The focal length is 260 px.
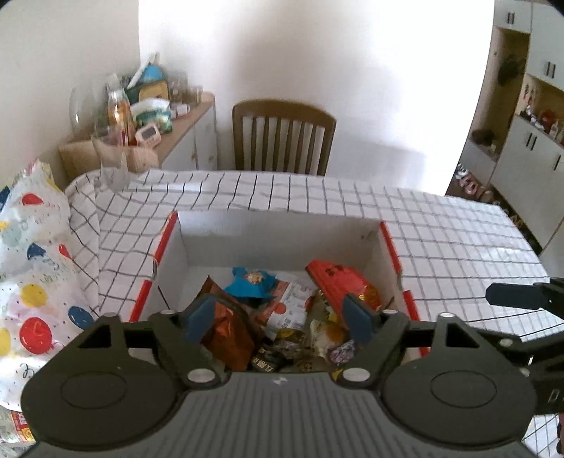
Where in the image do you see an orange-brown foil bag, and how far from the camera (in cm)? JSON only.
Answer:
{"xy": [229, 329], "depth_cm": 23.4}

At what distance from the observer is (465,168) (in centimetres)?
235.5

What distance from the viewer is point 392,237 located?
0.46 m

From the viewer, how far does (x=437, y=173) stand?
120.2cm

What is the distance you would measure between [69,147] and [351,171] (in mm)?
1172

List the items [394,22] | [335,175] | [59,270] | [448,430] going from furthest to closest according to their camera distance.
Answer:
[335,175] > [394,22] > [59,270] > [448,430]

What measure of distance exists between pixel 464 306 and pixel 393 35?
1037mm

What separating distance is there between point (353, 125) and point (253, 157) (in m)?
0.48

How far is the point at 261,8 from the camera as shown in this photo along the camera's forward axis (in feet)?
2.43

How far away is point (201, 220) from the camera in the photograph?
1.069 ft

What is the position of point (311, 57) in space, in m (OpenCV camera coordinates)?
(0.133, -0.712, 0.882)

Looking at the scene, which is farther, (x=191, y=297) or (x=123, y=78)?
(x=123, y=78)

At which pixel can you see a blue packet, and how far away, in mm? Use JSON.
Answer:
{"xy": [250, 286], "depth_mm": 306}

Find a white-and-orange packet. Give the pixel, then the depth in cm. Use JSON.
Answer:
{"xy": [288, 312], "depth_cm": 30.4}

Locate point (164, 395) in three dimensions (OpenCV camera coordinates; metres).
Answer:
(-0.026, 0.037, 0.049)

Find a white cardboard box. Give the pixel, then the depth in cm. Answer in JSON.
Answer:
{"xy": [275, 229], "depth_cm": 33.7}

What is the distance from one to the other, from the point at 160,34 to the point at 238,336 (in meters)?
1.17

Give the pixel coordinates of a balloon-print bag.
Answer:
(31,260)

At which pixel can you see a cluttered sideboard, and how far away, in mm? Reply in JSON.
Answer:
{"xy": [183, 119], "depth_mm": 806}

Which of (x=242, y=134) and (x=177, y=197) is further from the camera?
(x=242, y=134)

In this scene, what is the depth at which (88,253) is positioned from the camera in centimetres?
37.5

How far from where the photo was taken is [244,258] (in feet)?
1.21

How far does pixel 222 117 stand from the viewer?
107.0cm
